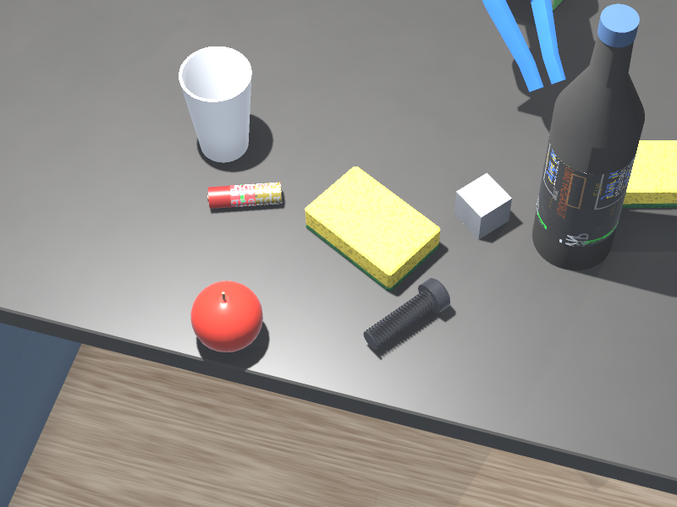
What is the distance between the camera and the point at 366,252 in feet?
4.259

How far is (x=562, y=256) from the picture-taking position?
4.286 feet

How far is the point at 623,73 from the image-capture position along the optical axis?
1126 mm

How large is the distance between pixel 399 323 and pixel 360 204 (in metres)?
0.130

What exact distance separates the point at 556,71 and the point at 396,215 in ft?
0.649

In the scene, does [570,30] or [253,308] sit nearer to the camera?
[253,308]

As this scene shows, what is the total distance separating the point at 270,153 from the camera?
1403 mm

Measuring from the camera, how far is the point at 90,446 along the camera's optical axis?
2.113m

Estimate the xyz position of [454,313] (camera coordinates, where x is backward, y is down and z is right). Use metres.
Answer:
(-1.297, 0.055, 0.106)

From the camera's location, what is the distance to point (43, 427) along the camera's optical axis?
2.131 meters

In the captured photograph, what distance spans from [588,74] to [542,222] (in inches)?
7.54

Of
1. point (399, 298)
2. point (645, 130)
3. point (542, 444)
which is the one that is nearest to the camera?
point (542, 444)

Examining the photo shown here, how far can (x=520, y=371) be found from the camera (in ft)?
4.142

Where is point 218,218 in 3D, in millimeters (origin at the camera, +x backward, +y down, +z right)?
(-1360, -34, -115)

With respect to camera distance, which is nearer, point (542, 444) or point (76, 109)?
point (542, 444)

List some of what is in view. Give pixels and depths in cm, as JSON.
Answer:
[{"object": "battery", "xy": [244, 195], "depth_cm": 135.1}, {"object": "bolt", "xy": [409, 313], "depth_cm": 126.9}]

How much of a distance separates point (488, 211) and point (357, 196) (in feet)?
0.408

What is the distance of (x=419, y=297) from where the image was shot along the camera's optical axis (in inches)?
50.36
